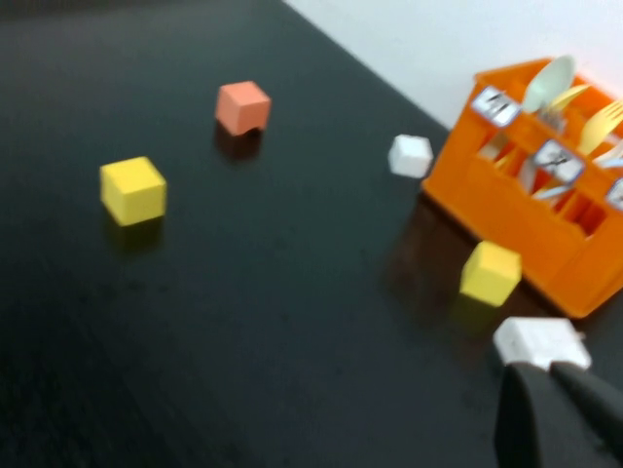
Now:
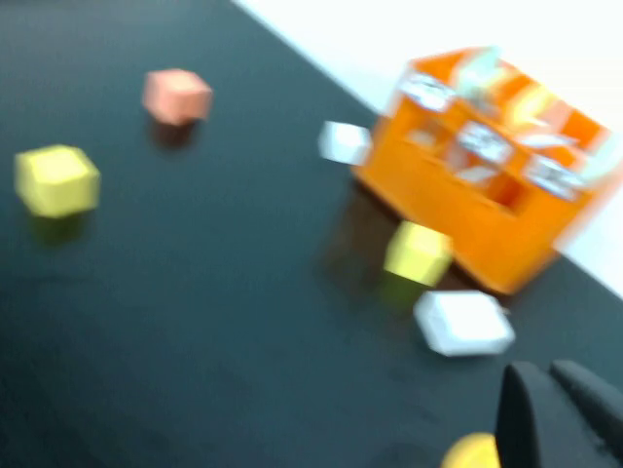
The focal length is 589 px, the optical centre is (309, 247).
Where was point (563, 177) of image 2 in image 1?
out of view
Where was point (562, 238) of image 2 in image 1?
out of view
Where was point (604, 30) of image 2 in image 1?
out of view
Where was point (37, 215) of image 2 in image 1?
[116, 225]
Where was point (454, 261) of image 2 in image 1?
[526, 282]
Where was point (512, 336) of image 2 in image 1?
[589, 362]
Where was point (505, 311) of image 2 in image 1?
[581, 335]
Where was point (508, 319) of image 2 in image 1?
[584, 344]
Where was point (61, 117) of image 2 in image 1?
[141, 129]
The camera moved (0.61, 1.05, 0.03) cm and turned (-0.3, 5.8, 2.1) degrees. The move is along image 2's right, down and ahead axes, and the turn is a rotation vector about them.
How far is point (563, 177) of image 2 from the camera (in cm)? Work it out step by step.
In image 1: out of view, so can't triangulate
Depth ~ 48.0 cm
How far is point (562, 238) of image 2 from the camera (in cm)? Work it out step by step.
In image 1: out of view, so can't triangulate
Depth ~ 54.5 cm
